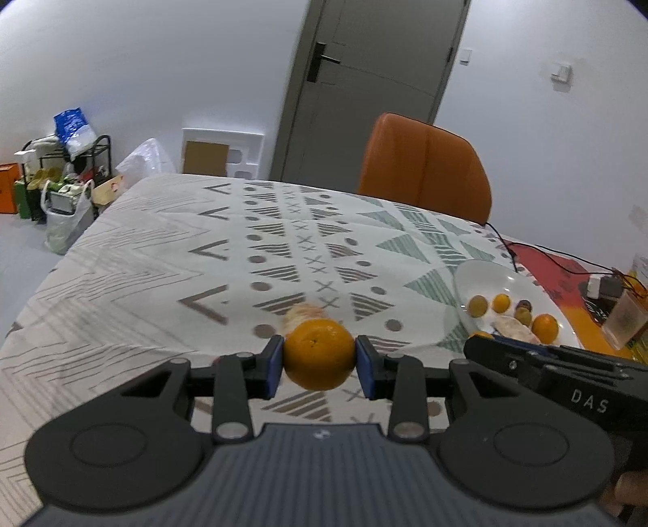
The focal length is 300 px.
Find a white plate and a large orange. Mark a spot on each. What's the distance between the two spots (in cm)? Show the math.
White plate: at (476, 277), depth ~ 35.2 cm
Large orange: at (320, 348), depth ~ 12.8 cm
Gap in the image plane ~ 20.1 cm
Depth gap = 35.2 - 12.8 = 22.4 cm
Distance = sqrt(gap in the image plane**2 + depth gap**2) = sqrt(20.1**2 + 22.4**2) = 30.1 cm
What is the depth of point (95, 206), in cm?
124.0
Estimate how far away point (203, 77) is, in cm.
124.9
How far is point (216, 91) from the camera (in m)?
1.316
